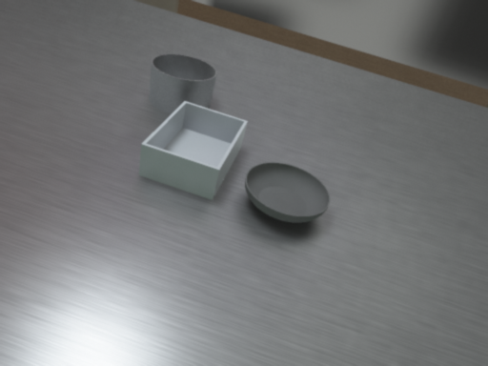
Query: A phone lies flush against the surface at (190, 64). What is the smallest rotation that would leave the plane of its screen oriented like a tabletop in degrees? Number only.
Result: 90
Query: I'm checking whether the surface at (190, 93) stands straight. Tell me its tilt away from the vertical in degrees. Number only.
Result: 1
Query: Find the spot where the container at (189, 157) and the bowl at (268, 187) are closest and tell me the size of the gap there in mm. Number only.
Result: 23
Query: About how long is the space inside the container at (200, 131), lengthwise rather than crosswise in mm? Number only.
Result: 108
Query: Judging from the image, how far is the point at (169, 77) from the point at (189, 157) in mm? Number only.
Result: 118
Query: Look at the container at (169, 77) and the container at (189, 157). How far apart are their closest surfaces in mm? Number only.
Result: 32
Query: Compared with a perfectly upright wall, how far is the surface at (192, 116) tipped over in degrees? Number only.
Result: 0
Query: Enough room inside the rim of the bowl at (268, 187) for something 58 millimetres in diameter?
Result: Yes.
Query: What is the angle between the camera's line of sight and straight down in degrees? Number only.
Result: 55
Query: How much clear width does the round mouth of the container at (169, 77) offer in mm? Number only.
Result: 82
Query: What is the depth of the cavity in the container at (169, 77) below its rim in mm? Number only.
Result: 48
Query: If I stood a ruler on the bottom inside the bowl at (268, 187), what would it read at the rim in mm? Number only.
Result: 19
